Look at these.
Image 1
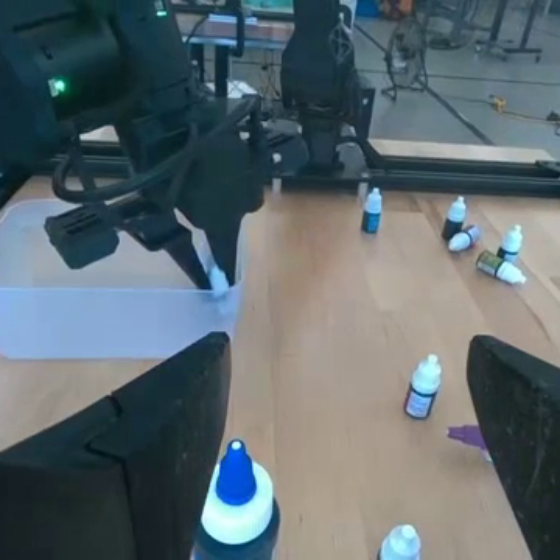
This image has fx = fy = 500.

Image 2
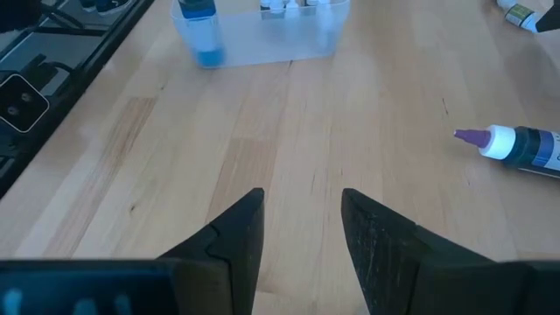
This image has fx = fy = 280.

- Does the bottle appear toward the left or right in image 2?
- right
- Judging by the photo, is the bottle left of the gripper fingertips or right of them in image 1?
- right
